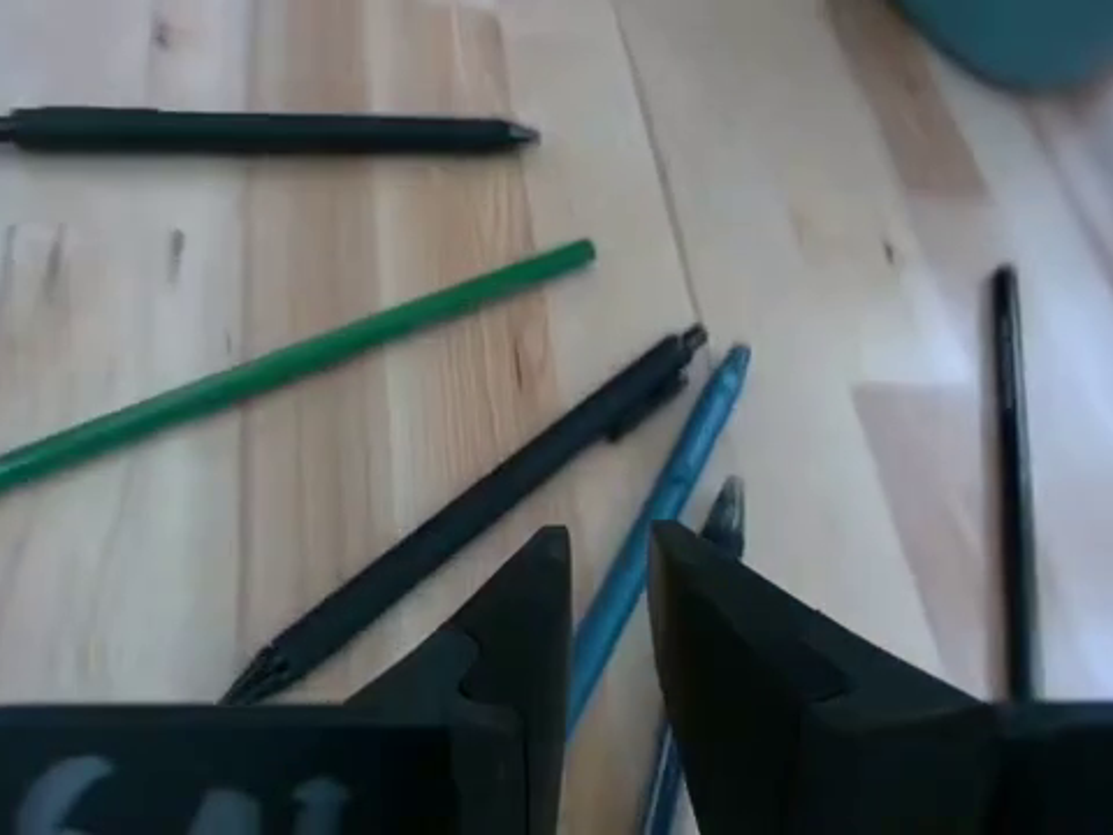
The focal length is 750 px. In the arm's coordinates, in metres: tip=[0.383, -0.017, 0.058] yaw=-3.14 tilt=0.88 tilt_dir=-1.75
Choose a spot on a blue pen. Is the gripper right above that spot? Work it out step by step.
Blue pen: at (617, 592)
Spot straight below the gripper: (521, 653)
Error right in the image ≈ 0.020 m
Error up in the image ≈ 0.013 m
Image right, in the arm's axes = (cos(yaw), sin(yaw)) = (cos(-3.14), sin(-3.14)) = (-1.000, -0.002)
Image up, in the arm's axes = (-sin(yaw), cos(yaw)) = (0.002, -1.000)
Move = error right · image right + error up · image up = 0.020 · (-1.000, -0.002) + 0.013 · (0.002, -1.000) = (-0.020, -0.013) m
Goal = tip + move = (0.383, -0.017) + (-0.020, -0.013) = (0.363, -0.030) m
Distance to move = √((-0.020)² + (-0.013)²) = 0.024 m
Lined up (within 0.02 m)? 0.024 ≥ 0.02, so no
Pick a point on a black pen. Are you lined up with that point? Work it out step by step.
Black pen: at (42, 128)
Spot straight below the gripper: (521, 653)
Error right in the image ≈ -0.128 m
Error up in the image ≈ 0.119 m
Image right, in the arm's axes = (cos(yaw), sin(yaw)) = (cos(-3.14), sin(-3.14)) = (-1.000, -0.002)
Image up, in the arm's axes = (-sin(yaw), cos(yaw)) = (0.002, -1.000)
Move = error right · image right + error up · image up = -0.128 · (-1.000, -0.002) + 0.119 · (0.002, -1.000) = (0.128, -0.119) m
Goal = tip + move = (0.383, -0.017) + (0.128, -0.119) = (0.511, -0.136) m
Distance to move = √(0.128² + (-0.119)²) = 0.175 m
Lined up (within 0.02 m)? 0.175 ≥ 0.02, so no
